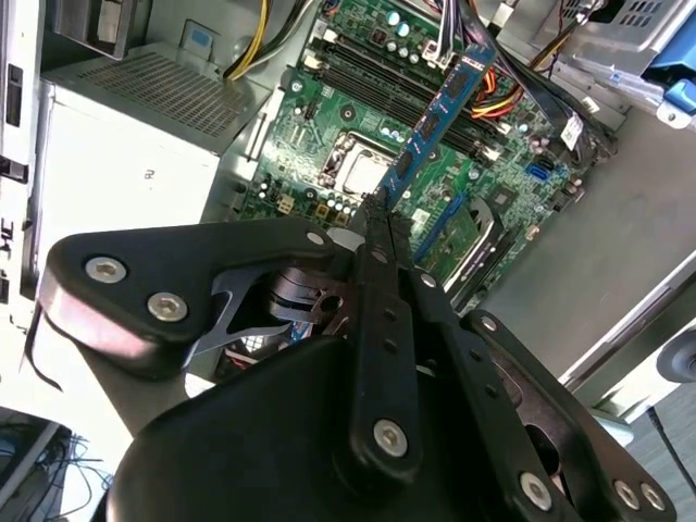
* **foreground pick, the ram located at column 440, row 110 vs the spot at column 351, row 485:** spot at column 351, row 485
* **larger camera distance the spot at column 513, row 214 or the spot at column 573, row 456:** spot at column 513, row 214
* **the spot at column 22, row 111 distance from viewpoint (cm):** 19
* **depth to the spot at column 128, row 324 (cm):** 7
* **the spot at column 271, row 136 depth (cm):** 34
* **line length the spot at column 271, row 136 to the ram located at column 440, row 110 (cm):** 21
